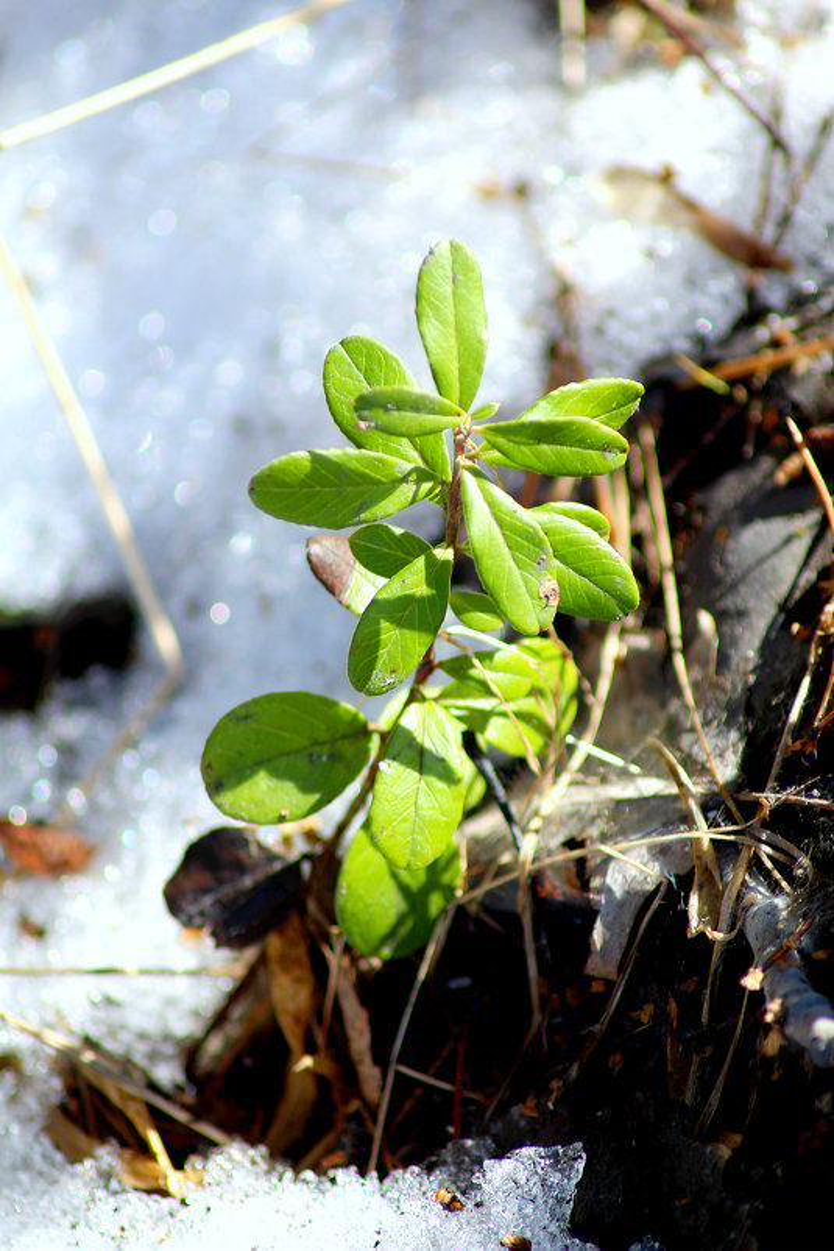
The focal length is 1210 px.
Does the camera see the green leaf at pixel x=339, y=487 at a greater distance than the dry grass blade at pixel x=402, y=1031?

No

Does the camera see the dead leaf at pixel x=292, y=1028 at a greater distance than the seedling at pixel x=421, y=596?

Yes

Does the camera see the spot at x=268, y=339 at a greater distance than the spot at x=237, y=978?

Yes

